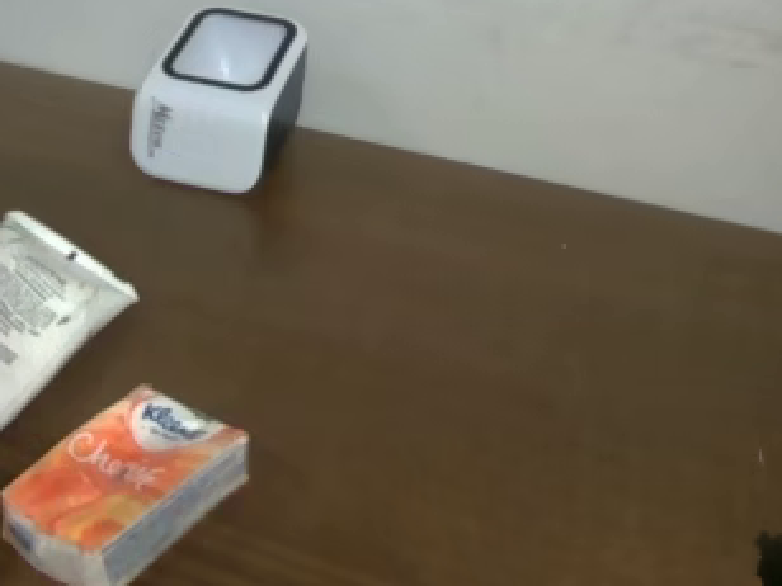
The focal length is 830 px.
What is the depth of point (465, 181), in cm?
60.7
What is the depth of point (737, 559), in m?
0.324
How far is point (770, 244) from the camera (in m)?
0.577
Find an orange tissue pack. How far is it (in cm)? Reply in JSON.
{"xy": [128, 480], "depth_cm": 28.5}
